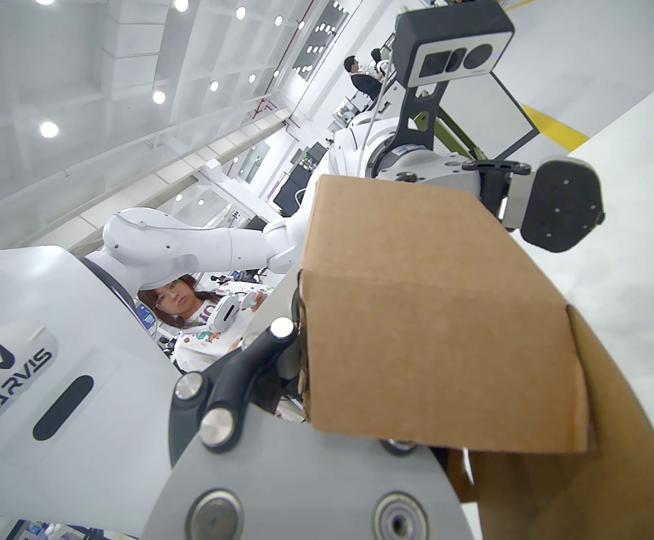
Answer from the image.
sensor-to-point (191, 84) distance = 182 inches.
point (77, 38) observed depth = 111 inches.
point (130, 303) depth from viewpoint = 14 inches.
viewer distance to point (341, 145) = 12 inches.
more distant: point (162, 23) or point (250, 347) = Point (162, 23).
Distance (point (77, 38), point (341, 145)) = 196 inches.
depth reading for point (571, 212) = 5 inches.
